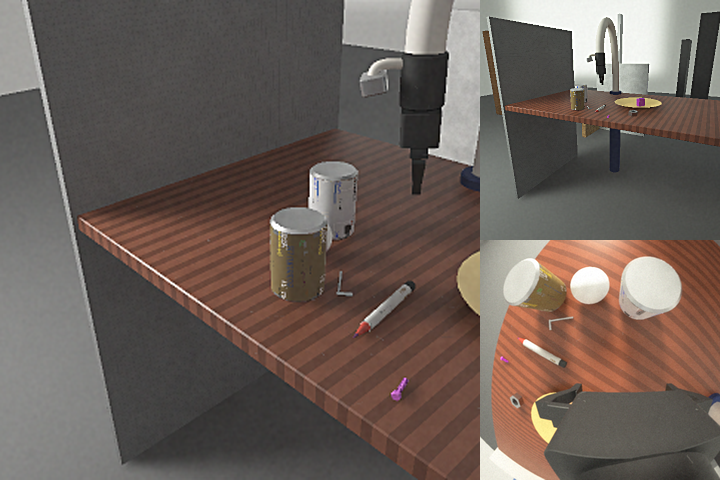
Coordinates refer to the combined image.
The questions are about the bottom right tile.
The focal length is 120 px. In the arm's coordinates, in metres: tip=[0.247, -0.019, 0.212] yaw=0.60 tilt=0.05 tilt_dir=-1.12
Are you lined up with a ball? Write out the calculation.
Ball: at (589, 285)
Where the gripper would land: (621, 362)
Gap right in the image ≈ -0.050 m
Gap up in the image ≈ 0.132 m
Image right, in the arm's axes = (cos(yaw), sin(yaw)) = (cos(0.60), sin(0.60)) = (0.825, 0.565)
Image up, in the arm's axes = (-sin(yaw), cos(yaw)) = (-0.565, 0.825)
Move = gap right × image right + gap up × image up = -0.050 × (0.825, 0.565) + 0.132 × (-0.565, 0.825) = (-0.116, 0.081) m
Goal = tip + move = (0.247, -0.019) + (-0.116, 0.081) = (0.131, 0.062) m
Distance to move = √((-0.116)² + 0.081²) = 0.141 m
Lined up (within 0.02 m)? 0.141 ≥ 0.02, so no
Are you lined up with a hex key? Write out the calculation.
Hex key: at (559, 319)
Where the gripper would land: (621, 362)
Gap right in the image ≈ -0.127 m
Gap up in the image ≈ 0.089 m
Image right, in the arm's axes = (cos(yaw), sin(yaw)) = (cos(0.60), sin(0.60)) = (0.825, 0.565)
Image up, in the arm's axes = (-sin(yaw), cos(yaw)) = (-0.565, 0.825)
Move = gap right × image right + gap up × image up = -0.127 × (0.825, 0.565) + 0.089 × (-0.565, 0.825) = (-0.155, 0.002) m
Goal = tip + move = (0.247, -0.019) + (-0.155, 0.002) = (0.092, -0.017) m
Distance to move = √((-0.155)² + 0.002²) = 0.155 m
Lined up (within 0.02 m)? 0.155 ≥ 0.02, so no
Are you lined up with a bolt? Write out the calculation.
Bolt: at (504, 359)
Where the gripper would land: (621, 362)
Gap right in the image ≈ -0.317 m
Gap up in the image ≈ 0.004 m
Image right, in the arm's axes = (cos(yaw), sin(yaw)) = (cos(0.60), sin(0.60)) = (0.825, 0.565)
Image up, in the arm's axes = (-sin(yaw), cos(yaw)) = (-0.565, 0.825)
Move = gap right × image right + gap up × image up = -0.317 × (0.825, 0.565) + 0.004 × (-0.565, 0.825) = (-0.264, -0.176) m
Goal = tip + move = (0.247, -0.019) + (-0.264, -0.176) = (-0.017, -0.195) m
Distance to move = √((-0.264)² + (-0.176)²) = 0.317 m
Lined up (within 0.02 m)? 0.317 ≥ 0.02, so no
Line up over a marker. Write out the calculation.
Marker: at (544, 353)
Where the gripper would land: (621, 362)
Gap right in the image ≈ -0.162 m
Gap up in the image ≈ 0.021 m
Image right, in the arm's axes = (cos(yaw), sin(yaw)) = (cos(0.60), sin(0.60)) = (0.825, 0.565)
Image up, in the arm's axes = (-sin(yaw), cos(yaw)) = (-0.565, 0.825)
Move = gap right × image right + gap up × image up = -0.162 × (0.825, 0.565) + 0.021 × (-0.565, 0.825) = (-0.146, -0.074) m
Goal = tip + move = (0.247, -0.019) + (-0.146, -0.074) = (0.101, -0.093) m
Distance to move = √((-0.146)² + (-0.074)²) = 0.164 m
Lined up before the move (within 0.02 m)? 0.164 ≥ 0.02, so no
